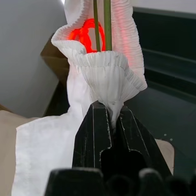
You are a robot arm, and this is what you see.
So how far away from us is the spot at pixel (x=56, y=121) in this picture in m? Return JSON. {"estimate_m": 0.347}
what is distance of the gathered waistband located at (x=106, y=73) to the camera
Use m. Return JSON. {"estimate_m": 0.074}
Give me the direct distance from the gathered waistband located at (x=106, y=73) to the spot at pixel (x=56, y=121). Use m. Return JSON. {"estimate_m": 0.295}
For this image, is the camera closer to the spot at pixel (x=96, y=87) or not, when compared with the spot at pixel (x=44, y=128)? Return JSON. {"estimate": true}
